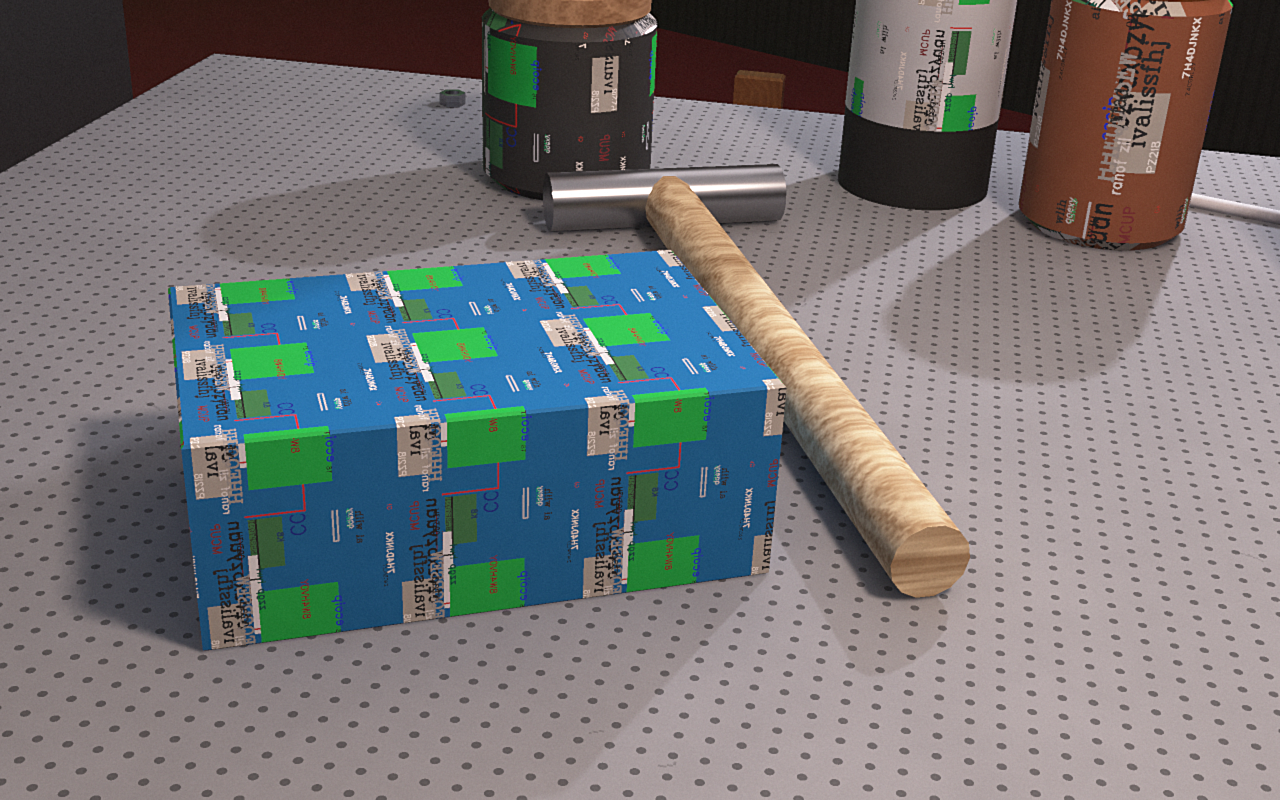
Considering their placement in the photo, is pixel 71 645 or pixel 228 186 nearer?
pixel 71 645

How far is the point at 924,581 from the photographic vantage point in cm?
45.3

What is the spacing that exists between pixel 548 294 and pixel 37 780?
205 mm

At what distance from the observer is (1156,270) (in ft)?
2.29

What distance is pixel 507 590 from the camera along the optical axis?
0.44 metres

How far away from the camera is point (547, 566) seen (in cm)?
43.9

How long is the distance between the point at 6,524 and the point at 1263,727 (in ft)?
1.21

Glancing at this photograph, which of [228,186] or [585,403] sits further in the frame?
[228,186]

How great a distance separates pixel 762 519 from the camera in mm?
454

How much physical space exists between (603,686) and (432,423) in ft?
0.28

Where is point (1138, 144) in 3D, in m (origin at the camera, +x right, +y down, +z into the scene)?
(0.222, -0.114, 0.689)

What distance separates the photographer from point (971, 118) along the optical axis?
0.74 metres

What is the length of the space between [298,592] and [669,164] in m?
0.43

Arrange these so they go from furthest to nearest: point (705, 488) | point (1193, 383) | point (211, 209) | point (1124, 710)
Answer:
point (211, 209), point (1193, 383), point (705, 488), point (1124, 710)

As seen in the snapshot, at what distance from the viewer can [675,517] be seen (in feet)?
1.46

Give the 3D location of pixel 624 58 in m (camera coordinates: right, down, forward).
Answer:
(-0.007, -0.158, 0.716)

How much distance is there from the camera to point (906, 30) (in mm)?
720
